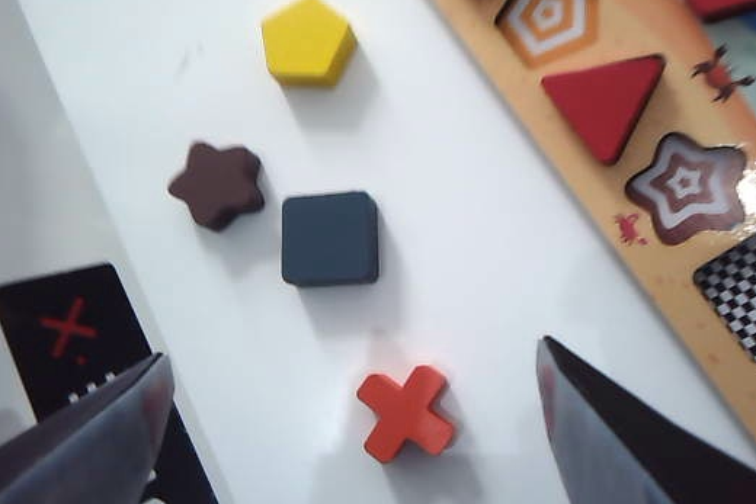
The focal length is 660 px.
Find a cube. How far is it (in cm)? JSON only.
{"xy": [329, 230], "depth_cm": 22.9}
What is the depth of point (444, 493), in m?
0.220
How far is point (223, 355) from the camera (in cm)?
24.5
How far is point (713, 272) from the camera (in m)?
0.202
